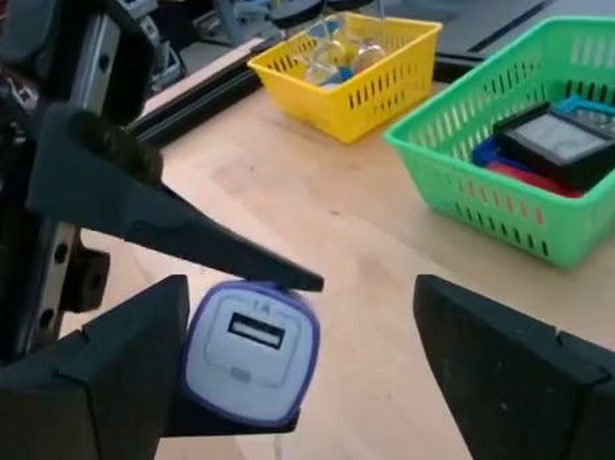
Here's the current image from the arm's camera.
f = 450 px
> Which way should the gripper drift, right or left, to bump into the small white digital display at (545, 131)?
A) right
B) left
A
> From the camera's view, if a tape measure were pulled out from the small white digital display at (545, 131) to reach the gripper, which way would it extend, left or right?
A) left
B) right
A
